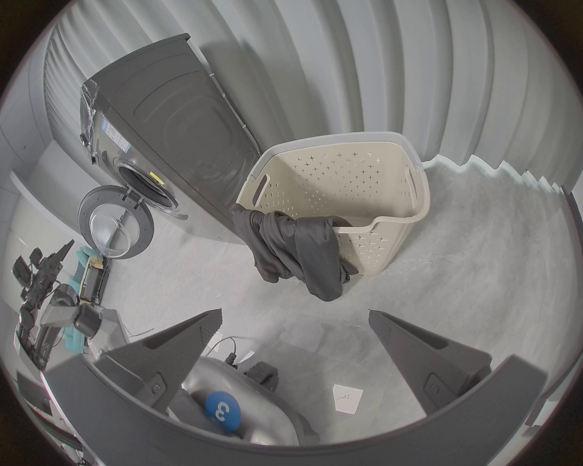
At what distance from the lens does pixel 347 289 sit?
496mm

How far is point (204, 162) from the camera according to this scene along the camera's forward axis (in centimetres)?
45.2

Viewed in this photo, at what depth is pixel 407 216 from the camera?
0.28 m

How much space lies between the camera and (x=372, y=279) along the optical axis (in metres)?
0.48

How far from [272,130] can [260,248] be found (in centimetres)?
67.7

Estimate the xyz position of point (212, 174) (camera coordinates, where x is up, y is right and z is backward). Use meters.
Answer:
(0.199, -0.274, -0.486)

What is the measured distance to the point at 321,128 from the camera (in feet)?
2.28

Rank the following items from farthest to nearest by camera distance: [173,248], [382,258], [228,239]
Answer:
[173,248] > [228,239] > [382,258]

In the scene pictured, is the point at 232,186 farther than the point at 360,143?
Yes

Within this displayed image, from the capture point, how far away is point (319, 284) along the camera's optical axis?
38.5 centimetres

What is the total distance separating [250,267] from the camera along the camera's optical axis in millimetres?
684

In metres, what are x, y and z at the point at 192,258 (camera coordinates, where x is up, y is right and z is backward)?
(-0.162, -0.623, -0.875)

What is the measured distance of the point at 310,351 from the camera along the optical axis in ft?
1.43

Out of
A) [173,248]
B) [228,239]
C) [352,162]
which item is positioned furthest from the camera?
[173,248]

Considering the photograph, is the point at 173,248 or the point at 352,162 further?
the point at 173,248

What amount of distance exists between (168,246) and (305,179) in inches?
48.08

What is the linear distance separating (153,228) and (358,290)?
105.8 cm

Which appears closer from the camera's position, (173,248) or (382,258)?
(382,258)

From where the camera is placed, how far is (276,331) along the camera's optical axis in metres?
0.51

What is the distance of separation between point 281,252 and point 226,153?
0.45 meters

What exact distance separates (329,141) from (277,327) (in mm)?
615

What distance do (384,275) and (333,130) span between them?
0.67m

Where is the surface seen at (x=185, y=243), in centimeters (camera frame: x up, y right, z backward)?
(-7.6, -75.4, -98.2)
